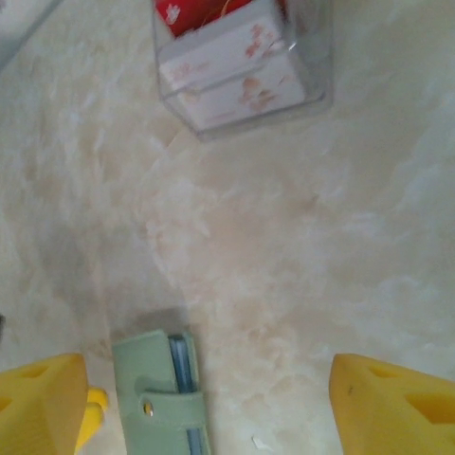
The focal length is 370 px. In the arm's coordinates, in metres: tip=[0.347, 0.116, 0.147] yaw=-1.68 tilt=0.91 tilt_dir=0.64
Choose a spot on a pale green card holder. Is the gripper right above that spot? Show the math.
Pale green card holder: pixel (159, 414)
Spot straight below the gripper: (380, 330)
Offset right in the picture ~ -0.144 m
Offset up in the picture ~ -0.064 m
Picture right, in the arm's axes = (cos(yaw), sin(yaw)) = (cos(-1.68), sin(-1.68)) = (-0.109, -0.994)
Picture up, in the arm's axes = (-sin(yaw), cos(yaw)) = (0.994, -0.109)
Move = offset right * picture right + offset up * picture up = -0.144 * (-0.109, -0.994) + (-0.064) * (0.994, -0.109) = (-0.048, 0.150) m
Goal = tip + move = (0.347, 0.116) + (-0.048, 0.150) = (0.299, 0.266) m
Length of the move = sqrt((-0.048)**2 + 0.150**2) = 0.157 m
Lined up (within 0.02 m)? 0.157 >= 0.02, so no
